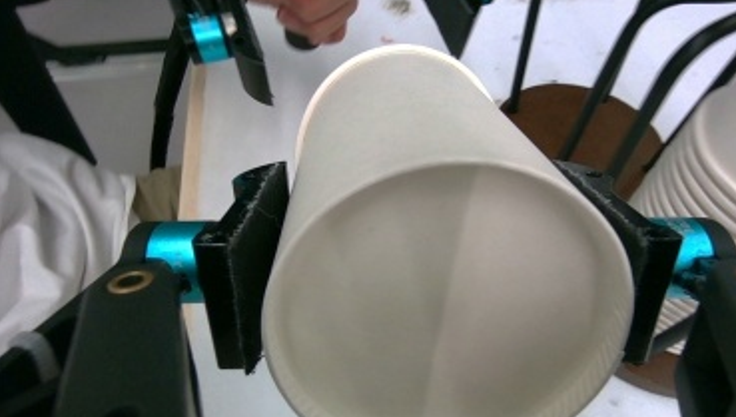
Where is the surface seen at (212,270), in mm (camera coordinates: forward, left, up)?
(75, 27, -11)

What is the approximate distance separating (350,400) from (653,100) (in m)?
0.15

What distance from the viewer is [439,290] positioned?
0.236ft

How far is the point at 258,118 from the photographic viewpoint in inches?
12.19

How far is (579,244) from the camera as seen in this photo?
6.7 cm

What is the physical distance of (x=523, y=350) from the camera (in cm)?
7.7

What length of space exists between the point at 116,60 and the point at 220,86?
1.17m

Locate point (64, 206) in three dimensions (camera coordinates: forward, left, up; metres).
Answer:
(0.314, 0.216, 0.001)

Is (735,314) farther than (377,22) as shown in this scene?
No

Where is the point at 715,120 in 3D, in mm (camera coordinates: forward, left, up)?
(139, -115, 29)

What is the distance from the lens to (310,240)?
0.07 meters

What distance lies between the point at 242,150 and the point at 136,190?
0.14 meters

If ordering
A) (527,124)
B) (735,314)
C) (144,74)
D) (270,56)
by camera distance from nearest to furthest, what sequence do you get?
1. (735,314)
2. (527,124)
3. (270,56)
4. (144,74)

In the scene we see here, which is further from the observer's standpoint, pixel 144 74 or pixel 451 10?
pixel 144 74

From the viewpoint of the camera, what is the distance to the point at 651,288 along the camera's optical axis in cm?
7.3

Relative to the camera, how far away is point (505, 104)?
0.951ft

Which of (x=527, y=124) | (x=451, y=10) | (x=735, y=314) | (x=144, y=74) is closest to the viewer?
(x=735, y=314)

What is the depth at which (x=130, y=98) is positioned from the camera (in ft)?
3.93

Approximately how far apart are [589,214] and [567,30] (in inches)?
14.17

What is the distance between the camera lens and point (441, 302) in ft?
0.24

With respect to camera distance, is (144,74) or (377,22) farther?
(144,74)

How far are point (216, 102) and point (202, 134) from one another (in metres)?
0.03

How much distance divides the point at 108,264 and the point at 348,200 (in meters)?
0.30
